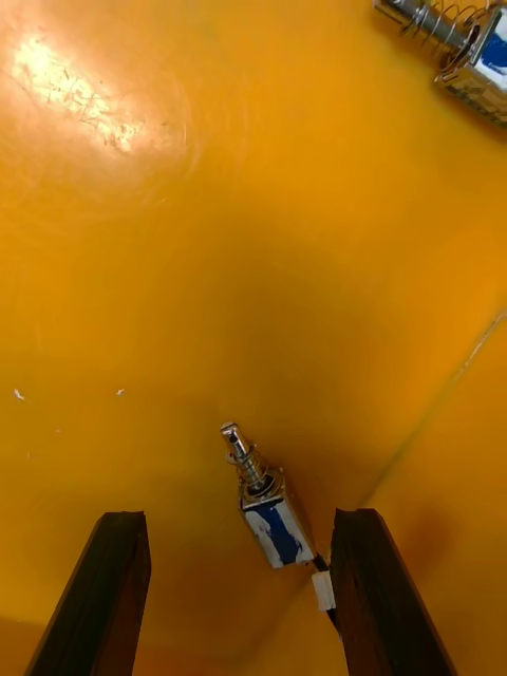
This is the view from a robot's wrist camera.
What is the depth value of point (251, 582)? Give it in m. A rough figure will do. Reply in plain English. Somewhere near 0.15 metres.
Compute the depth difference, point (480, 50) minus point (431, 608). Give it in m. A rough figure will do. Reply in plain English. Approximately -0.02 metres.
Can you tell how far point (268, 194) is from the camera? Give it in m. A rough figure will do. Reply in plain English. 0.11 metres, roughly.
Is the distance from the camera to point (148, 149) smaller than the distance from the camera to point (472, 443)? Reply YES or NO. YES
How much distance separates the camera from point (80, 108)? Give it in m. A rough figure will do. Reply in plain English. Depth: 0.09 metres.
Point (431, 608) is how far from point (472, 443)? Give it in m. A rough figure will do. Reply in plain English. Close to 0.05 metres.
